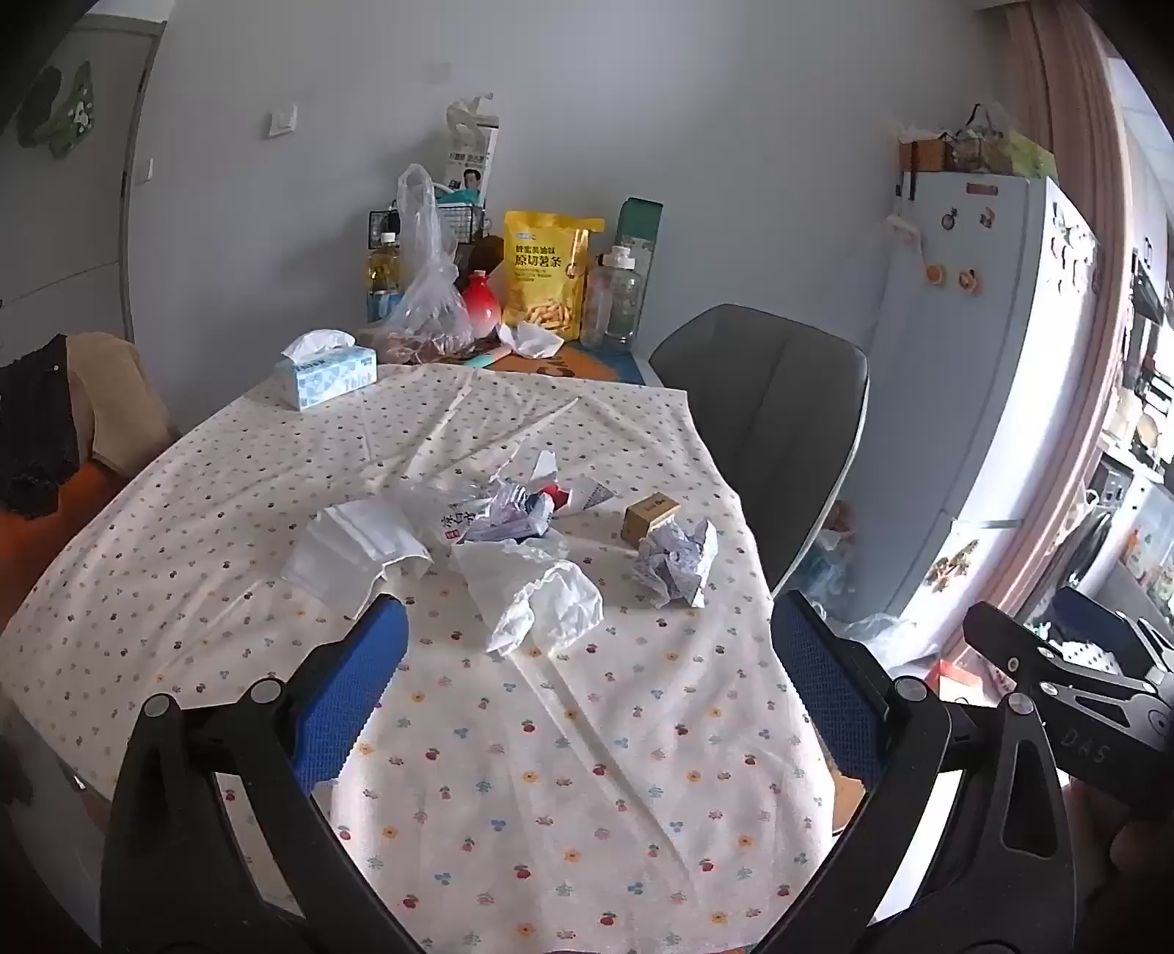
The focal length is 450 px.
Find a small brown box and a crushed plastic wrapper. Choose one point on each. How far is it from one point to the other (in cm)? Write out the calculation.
Small brown box: pixel (646, 514), depth ~ 36.7 cm
Crushed plastic wrapper: pixel (674, 561), depth ~ 29.2 cm
Difference in the image plane ~ 2.6 cm
Depth difference = 36.7 - 29.2 = 7.5 cm
Straight-line distance = sqrt(difference in the image plane**2 + depth difference**2) = sqrt(2.6**2 + 7.5**2) = 7.9 cm
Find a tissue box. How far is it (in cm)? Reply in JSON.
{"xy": [336, 372], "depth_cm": 55.3}
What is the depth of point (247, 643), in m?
0.222
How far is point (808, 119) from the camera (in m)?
0.832
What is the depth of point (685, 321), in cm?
112.5
